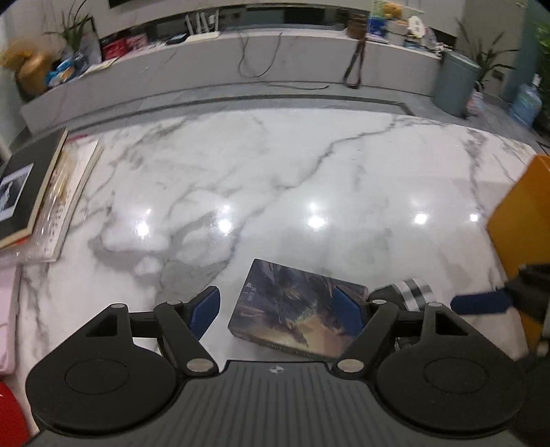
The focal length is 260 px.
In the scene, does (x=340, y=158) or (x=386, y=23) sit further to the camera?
(x=386, y=23)

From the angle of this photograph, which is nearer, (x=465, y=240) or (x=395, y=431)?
(x=395, y=431)

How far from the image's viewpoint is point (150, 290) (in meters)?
0.193

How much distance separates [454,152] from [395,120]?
0.349ft

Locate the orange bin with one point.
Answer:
(523,220)

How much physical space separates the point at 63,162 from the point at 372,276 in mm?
402

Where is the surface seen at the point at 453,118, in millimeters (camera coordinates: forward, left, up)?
(1190, -1094, 681)

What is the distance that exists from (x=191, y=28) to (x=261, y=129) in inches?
55.62

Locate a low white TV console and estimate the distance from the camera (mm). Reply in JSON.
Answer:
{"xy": [241, 58], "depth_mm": 1185}

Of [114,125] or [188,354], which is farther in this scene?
[114,125]

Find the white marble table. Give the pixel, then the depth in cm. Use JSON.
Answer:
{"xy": [275, 193], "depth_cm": 25.3}

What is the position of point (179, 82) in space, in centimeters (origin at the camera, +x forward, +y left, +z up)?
(125.7, 56.4, 86.4)

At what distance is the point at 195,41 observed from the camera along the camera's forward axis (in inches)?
42.51

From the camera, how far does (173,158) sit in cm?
29.2

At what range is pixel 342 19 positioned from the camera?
118.2 cm

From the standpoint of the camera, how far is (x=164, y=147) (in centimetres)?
30.8

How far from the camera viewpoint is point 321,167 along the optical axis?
0.276m

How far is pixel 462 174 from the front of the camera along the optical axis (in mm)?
278

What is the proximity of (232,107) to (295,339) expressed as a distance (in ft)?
3.987

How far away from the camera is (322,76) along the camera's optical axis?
1292 millimetres
